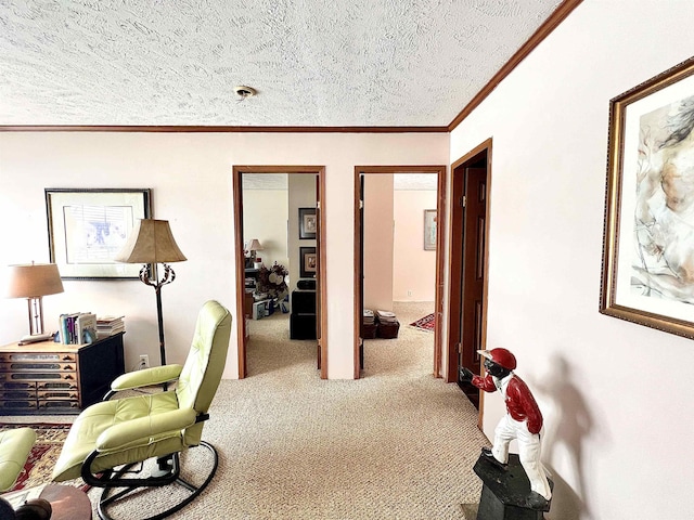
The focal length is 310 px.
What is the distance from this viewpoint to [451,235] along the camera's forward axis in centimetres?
287

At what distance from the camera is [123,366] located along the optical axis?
2.90 meters

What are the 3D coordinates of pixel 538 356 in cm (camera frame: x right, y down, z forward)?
(97, 49, 155)

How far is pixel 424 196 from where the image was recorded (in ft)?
21.6

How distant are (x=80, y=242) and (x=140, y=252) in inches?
52.4

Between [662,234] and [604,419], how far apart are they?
0.72 m

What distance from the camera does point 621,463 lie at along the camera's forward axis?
108 cm

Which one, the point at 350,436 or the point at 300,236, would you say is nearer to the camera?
the point at 350,436

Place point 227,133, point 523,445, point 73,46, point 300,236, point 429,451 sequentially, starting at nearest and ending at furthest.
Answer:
point 523,445, point 73,46, point 429,451, point 227,133, point 300,236

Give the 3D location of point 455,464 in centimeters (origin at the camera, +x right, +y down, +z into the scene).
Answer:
(69, 129, 193)

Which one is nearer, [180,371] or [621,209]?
[621,209]

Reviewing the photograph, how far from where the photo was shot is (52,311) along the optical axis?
292 cm

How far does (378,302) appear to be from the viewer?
5.11 metres

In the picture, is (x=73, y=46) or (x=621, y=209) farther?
(x=73, y=46)

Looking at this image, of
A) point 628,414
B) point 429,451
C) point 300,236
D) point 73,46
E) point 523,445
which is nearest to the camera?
point 628,414

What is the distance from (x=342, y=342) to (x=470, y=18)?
260 cm

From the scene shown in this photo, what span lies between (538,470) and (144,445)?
5.96ft

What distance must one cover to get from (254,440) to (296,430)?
30 centimetres

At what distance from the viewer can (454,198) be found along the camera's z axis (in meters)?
2.86

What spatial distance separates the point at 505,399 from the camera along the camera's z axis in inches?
53.4

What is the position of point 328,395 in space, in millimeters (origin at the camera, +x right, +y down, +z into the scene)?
(-169, 1211, 2727)

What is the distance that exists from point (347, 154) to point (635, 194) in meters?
2.27

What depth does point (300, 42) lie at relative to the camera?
1597 millimetres
